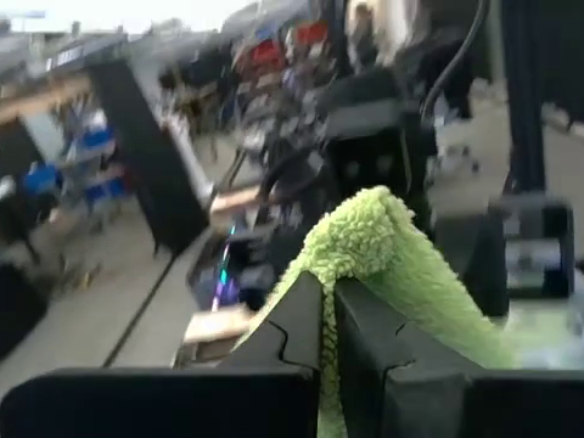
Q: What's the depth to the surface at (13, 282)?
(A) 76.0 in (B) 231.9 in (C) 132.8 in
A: C
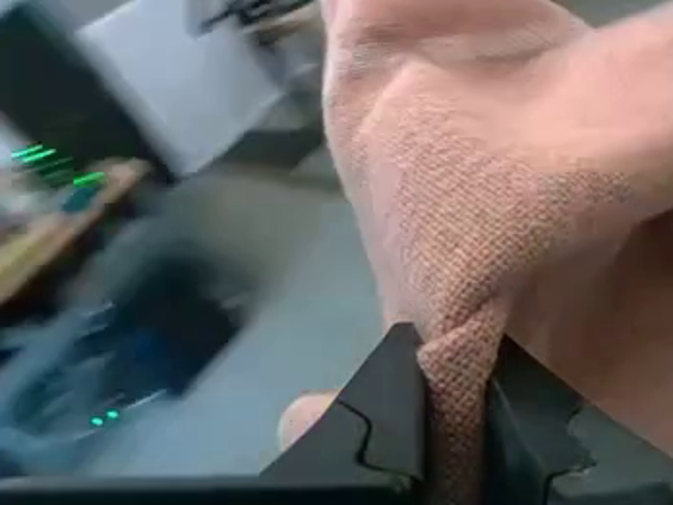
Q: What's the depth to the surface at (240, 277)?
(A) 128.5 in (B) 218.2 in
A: A
